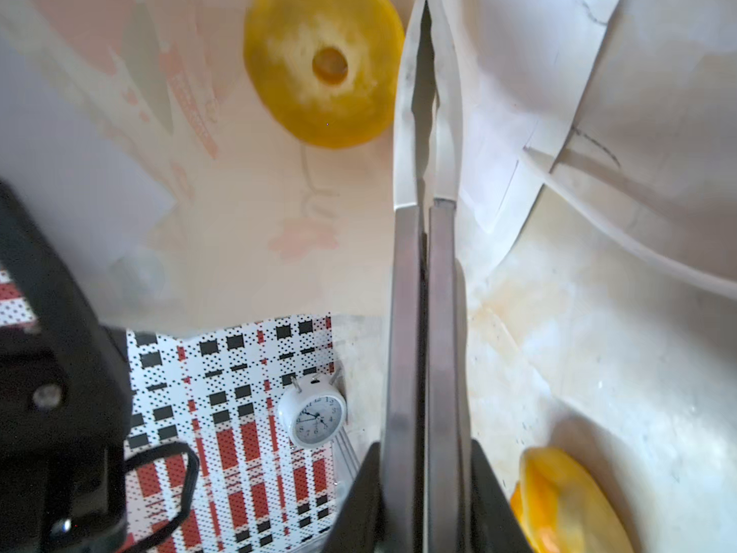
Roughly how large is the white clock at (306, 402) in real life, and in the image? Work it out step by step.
Physical size ≈ 9.7 cm
Edges: (293, 379), (328, 439)
Size in the image = √((328 - 293)² + (439 - 379)²) = 69 px
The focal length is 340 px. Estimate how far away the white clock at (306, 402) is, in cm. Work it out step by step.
Depth = focal length · physical size / size in the image = 340 · 9.7 / 69 = 47.8 cm
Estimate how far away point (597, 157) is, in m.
0.113
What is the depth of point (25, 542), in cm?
9.6
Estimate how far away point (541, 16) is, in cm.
12.3
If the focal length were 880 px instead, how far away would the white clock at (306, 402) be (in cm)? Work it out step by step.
Depth = focal length · physical size / size in the image = 880 · 9.7 / 69 = 123.7 cm
